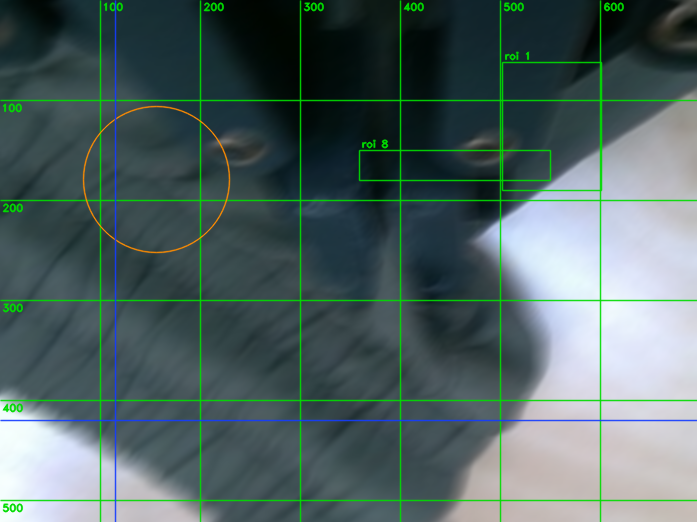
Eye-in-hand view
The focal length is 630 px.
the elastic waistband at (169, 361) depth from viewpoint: 0.117 m
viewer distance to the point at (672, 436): 0.130 m
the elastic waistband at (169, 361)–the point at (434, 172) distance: 0.064 m
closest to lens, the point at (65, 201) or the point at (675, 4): The point at (675, 4)
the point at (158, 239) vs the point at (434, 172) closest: The point at (434, 172)
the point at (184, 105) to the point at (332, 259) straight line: 0.032 m
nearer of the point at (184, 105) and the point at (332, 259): The point at (184, 105)
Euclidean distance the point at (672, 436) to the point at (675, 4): 0.109 m
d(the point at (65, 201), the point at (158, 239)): 0.015 m
